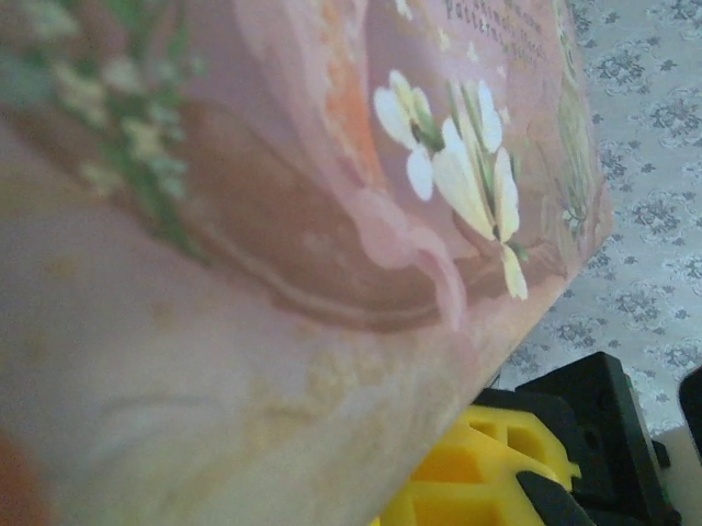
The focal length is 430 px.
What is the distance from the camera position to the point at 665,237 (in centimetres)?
52.3

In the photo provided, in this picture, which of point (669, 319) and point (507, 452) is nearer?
point (507, 452)

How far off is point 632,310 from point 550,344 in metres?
0.12

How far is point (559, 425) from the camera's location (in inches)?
4.73

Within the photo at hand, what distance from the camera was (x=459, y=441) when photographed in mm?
70

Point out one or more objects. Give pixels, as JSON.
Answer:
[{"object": "pink box", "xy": [273, 219]}]

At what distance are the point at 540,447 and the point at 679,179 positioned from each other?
53.6 cm

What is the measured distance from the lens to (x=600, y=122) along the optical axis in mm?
538

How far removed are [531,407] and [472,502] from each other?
72 mm

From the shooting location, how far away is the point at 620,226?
1.794 feet

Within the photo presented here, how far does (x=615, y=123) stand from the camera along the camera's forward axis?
529 millimetres

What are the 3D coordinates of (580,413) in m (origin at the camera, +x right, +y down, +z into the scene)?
(0.073, 0.049, 0.139)

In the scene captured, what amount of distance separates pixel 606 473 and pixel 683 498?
3.8 cm

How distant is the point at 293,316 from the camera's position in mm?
44

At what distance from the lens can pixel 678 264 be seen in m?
0.52

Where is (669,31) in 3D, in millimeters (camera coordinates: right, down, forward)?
(357, -265, 485)

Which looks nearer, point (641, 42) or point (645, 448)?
point (645, 448)

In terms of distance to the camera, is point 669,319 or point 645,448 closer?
point 645,448
